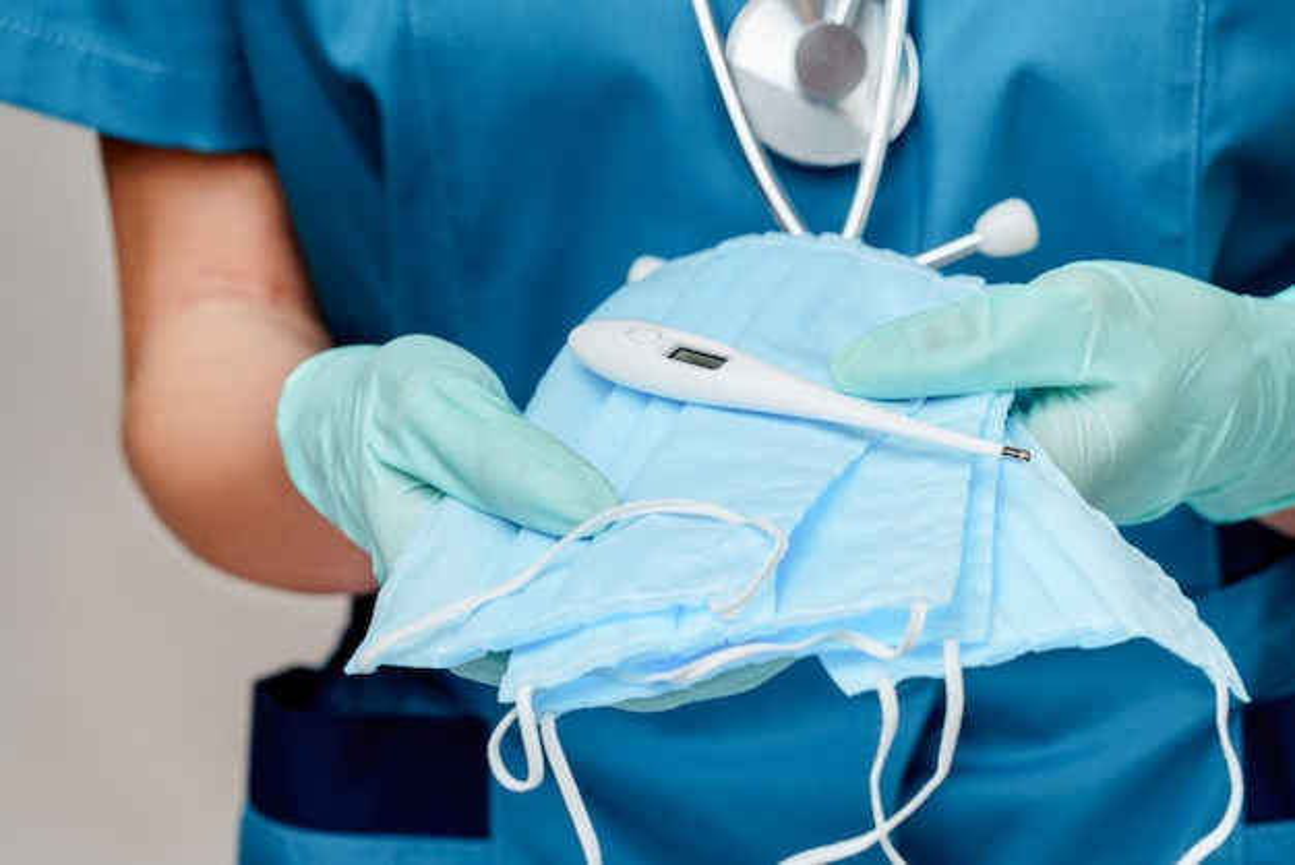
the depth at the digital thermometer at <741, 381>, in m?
0.745
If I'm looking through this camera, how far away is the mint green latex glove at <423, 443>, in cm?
77.7
